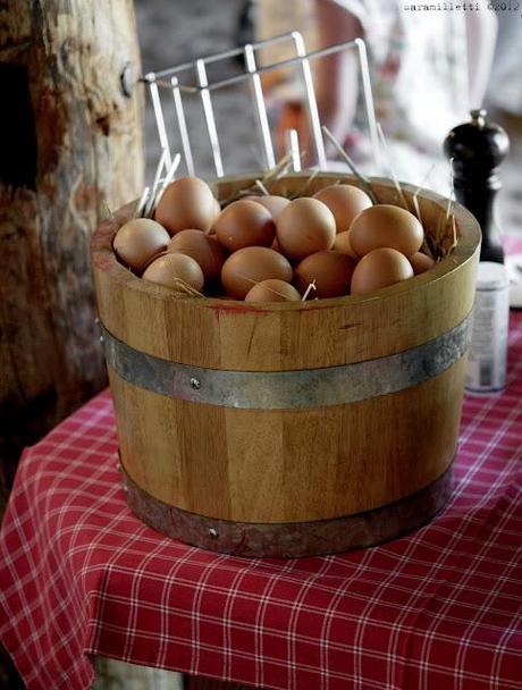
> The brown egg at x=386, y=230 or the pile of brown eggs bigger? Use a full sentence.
Of the brown egg at x=386, y=230 and the pile of brown eggs, the bigger one in real life is the pile of brown eggs.
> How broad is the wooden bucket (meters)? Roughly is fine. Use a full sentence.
The real-world width of the wooden bucket is close to 0.3 metres.
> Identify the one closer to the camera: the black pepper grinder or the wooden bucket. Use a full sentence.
Of the black pepper grinder and the wooden bucket, nearest the camera position is the wooden bucket.
